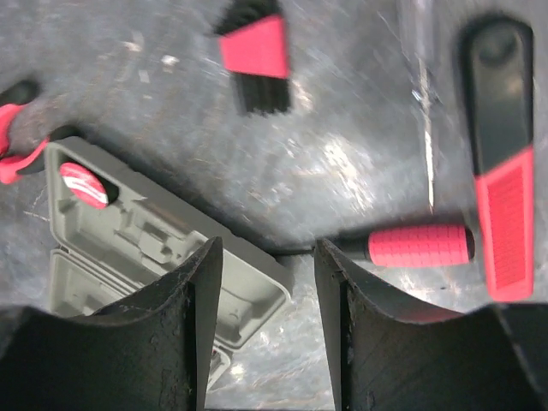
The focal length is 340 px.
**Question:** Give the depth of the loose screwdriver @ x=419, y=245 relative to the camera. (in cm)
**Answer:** Close to 18.9cm.

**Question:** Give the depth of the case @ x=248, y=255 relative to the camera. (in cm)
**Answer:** Close to 23.1cm.

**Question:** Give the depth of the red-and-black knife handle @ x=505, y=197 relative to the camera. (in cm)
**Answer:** Close to 16.4cm.

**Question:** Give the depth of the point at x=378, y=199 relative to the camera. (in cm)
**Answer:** Close to 20.3cm.

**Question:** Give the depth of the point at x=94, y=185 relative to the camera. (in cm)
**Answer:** Close to 23.9cm.

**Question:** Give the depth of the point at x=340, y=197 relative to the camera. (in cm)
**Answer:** Close to 21.1cm.

